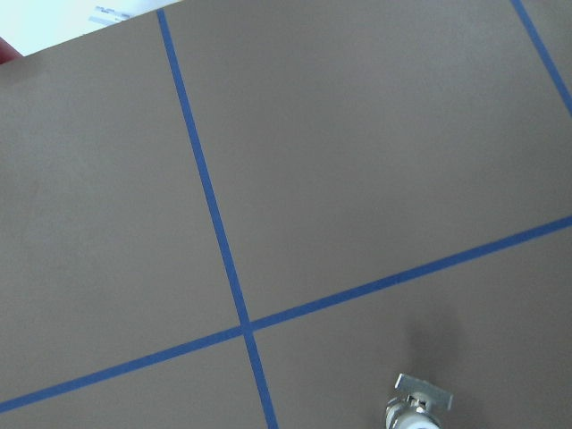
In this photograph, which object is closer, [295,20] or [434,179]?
[434,179]

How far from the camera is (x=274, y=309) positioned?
42.9 centimetres

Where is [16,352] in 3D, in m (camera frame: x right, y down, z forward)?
(-0.289, 0.146, 0.442)

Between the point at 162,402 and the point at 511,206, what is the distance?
1.349 feet

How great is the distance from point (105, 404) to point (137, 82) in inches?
14.20

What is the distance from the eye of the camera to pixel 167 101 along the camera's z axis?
1.605ft

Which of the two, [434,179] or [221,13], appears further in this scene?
[221,13]

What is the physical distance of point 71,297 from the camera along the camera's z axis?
17.71 inches

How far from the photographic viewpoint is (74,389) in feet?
1.409

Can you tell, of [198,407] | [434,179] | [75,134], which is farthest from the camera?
[75,134]

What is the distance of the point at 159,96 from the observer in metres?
0.491

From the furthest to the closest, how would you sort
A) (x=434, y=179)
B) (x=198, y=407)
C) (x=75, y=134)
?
1. (x=75, y=134)
2. (x=434, y=179)
3. (x=198, y=407)

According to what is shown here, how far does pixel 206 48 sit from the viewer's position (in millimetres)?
499

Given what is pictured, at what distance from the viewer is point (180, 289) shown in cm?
44.2

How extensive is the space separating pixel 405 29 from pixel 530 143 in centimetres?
19.0

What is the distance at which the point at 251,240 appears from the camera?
446 mm

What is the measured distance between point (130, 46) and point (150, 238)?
0.241 meters

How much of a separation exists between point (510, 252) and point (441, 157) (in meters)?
0.120

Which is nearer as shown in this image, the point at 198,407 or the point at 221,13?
the point at 198,407

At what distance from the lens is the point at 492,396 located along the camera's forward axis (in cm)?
39.6

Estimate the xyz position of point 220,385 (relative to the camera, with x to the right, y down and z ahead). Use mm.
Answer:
(-66, 171, 418)

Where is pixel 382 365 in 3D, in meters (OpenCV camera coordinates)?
(0.095, 0.147, 0.410)

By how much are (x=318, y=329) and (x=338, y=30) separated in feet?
1.122
